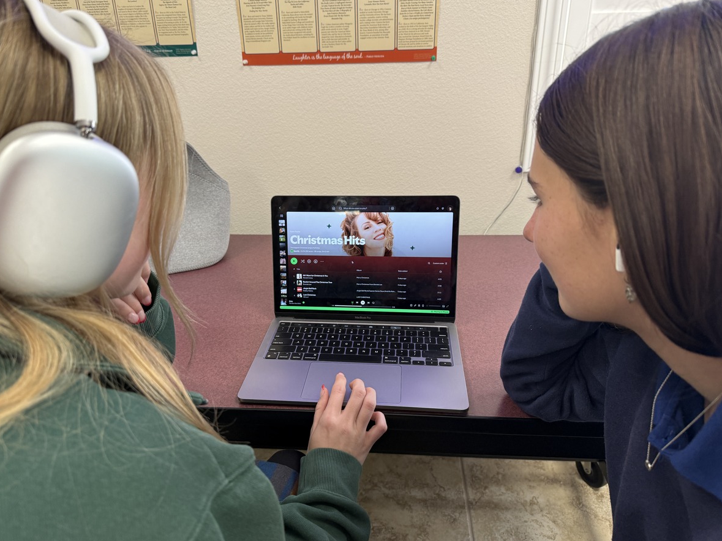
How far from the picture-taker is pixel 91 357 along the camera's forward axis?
405mm

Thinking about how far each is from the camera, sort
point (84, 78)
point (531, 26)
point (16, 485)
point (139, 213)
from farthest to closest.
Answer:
point (531, 26), point (139, 213), point (84, 78), point (16, 485)

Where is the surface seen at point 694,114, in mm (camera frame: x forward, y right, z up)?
(382, 274, 129)

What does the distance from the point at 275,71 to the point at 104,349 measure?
983 mm

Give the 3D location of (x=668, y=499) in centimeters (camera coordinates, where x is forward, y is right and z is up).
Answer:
(55, 37, -27)

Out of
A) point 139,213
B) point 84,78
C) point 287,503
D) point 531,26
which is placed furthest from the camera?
point 531,26

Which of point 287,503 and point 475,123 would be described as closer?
point 287,503

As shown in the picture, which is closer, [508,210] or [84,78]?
[84,78]

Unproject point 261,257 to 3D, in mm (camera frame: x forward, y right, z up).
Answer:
(1212, -258, 34)

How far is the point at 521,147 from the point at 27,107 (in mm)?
1140

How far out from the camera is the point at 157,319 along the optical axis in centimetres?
80

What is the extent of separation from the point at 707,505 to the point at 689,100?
1.34ft

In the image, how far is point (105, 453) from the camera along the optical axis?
0.33m

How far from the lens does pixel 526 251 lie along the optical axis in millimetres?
1210

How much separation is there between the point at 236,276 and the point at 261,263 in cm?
10

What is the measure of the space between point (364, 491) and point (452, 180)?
881 millimetres

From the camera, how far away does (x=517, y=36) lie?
1.14 meters

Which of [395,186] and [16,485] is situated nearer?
[16,485]

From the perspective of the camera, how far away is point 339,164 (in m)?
1.30

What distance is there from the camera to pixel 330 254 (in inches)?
34.7

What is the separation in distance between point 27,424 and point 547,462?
1.32m

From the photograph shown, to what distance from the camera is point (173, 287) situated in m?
1.04

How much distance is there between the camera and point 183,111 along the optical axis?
50.1 inches
